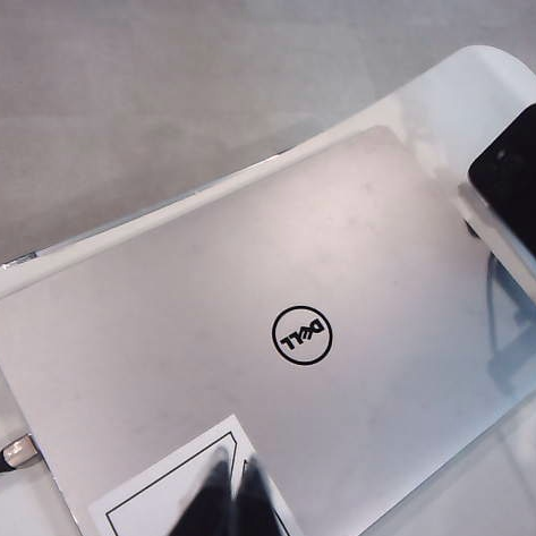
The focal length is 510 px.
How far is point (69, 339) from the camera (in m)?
0.307
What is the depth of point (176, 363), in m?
0.312
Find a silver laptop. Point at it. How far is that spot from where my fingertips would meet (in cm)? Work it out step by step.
Where the fingertips would meet: pixel (235, 479), depth ≈ 9.5 cm
Silver laptop: pixel (325, 305), depth ≈ 34.6 cm
Forward = object depth - fingertip depth = 34.6 - 9.5 = 25.1 cm
Right of the fingertips ≈ 3.6 cm
Down from the fingertips ≈ -1.6 cm
Straight-line distance = √(forward² + right² + down²) = √(25.1² + 3.6² + (-1.6)²) = 25.4 cm
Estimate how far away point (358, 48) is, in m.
1.462
